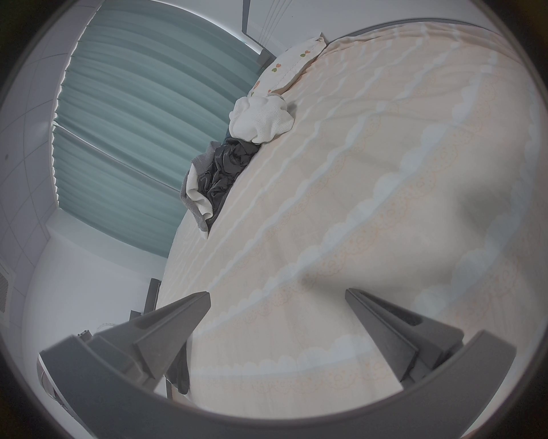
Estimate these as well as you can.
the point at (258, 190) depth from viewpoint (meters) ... 0.269
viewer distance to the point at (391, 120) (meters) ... 0.105
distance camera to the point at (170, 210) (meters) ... 1.826
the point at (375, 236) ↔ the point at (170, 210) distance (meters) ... 2.317
